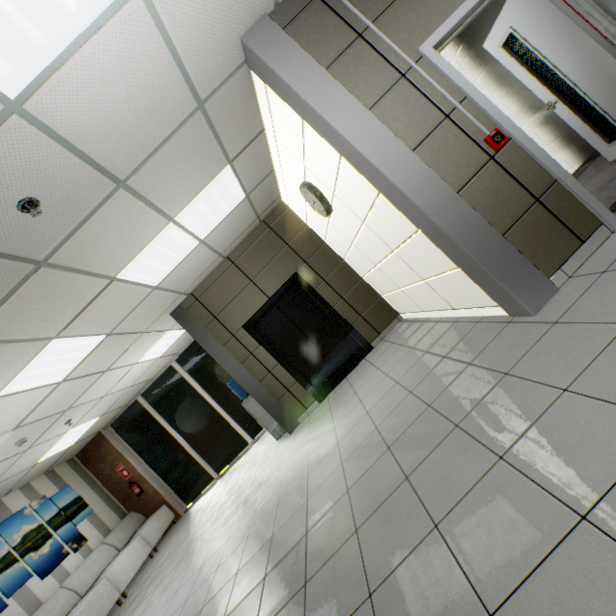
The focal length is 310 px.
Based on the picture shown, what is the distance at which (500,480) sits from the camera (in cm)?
154

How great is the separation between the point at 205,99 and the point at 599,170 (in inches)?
181

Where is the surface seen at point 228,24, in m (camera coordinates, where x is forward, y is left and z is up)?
(2.38, 0.61, 2.19)

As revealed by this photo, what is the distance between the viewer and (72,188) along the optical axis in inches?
94.9

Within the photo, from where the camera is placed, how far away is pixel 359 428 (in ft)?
11.3

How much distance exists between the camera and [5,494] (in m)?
6.54

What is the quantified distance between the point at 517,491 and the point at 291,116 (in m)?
3.36

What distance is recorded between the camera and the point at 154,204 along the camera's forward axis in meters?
3.30

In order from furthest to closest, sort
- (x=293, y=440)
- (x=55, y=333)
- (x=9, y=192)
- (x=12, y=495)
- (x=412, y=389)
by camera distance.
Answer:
1. (x=12, y=495)
2. (x=293, y=440)
3. (x=55, y=333)
4. (x=412, y=389)
5. (x=9, y=192)

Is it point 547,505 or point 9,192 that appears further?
point 9,192

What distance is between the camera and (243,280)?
603 cm

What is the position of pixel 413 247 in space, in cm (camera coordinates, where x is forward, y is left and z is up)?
(321, -110, 63)

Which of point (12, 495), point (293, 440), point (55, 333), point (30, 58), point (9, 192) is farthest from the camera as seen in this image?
point (12, 495)

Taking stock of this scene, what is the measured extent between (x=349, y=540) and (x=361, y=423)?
4.92 ft

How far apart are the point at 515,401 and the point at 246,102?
3555mm

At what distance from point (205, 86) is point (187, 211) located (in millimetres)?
1520

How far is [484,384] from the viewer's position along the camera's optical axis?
88.7 inches

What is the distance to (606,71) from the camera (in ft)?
9.60

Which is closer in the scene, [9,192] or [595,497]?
[595,497]

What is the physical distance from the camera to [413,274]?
12.5ft

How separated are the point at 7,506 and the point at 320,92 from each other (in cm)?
967

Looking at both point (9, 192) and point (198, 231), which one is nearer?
point (9, 192)

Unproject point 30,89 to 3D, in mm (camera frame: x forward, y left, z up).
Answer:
(1760, 1587, 1251)
